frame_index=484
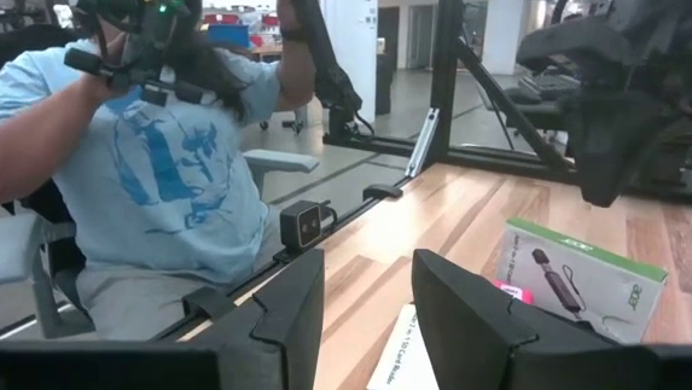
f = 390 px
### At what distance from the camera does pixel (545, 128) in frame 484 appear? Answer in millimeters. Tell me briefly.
Pixel (545, 128) in frame 484 sits about 1053 mm away.

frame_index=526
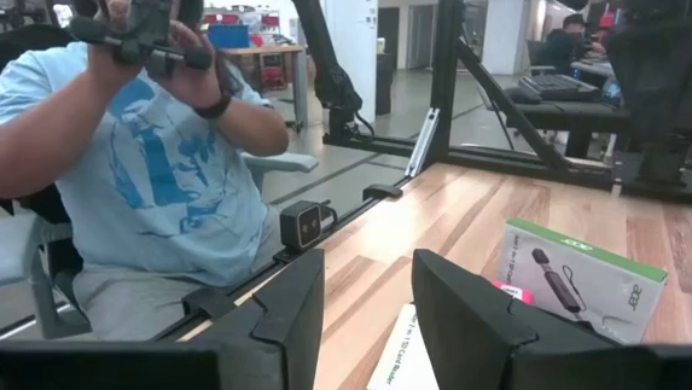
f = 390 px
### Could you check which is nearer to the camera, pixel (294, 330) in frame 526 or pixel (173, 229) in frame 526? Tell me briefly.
That would be pixel (294, 330) in frame 526.

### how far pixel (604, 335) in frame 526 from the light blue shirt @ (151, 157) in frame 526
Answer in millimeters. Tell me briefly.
That's roughly 554 mm.

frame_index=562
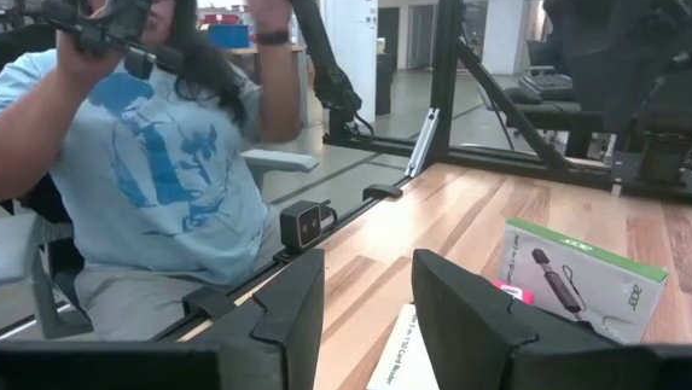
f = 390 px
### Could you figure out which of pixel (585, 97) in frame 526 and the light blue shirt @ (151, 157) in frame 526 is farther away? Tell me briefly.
Pixel (585, 97) in frame 526, by depth.

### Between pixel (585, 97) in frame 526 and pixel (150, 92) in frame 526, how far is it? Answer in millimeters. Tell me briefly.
That's roughly 1095 mm.

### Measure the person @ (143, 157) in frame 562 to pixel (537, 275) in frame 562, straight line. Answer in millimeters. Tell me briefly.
Around 492 mm, point to point.

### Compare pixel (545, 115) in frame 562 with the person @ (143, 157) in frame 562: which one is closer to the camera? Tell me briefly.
The person @ (143, 157) in frame 562, by the look of it.

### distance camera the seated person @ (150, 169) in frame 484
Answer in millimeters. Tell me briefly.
Roughly 519 mm from the viewpoint.

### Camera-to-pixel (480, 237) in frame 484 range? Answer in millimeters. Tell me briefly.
Approximately 513 mm.

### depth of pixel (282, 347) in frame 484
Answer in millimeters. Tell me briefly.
That's 57 mm.

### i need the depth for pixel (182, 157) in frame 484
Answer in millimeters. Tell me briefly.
534 mm, roughly.

